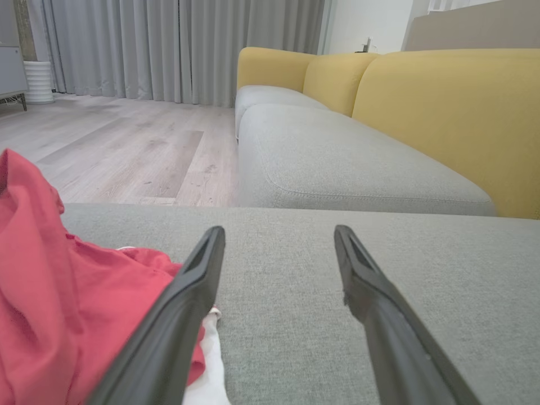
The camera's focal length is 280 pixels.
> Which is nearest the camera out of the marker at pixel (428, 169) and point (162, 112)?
not visible
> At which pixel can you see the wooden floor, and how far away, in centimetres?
(116, 147), 169.5 cm
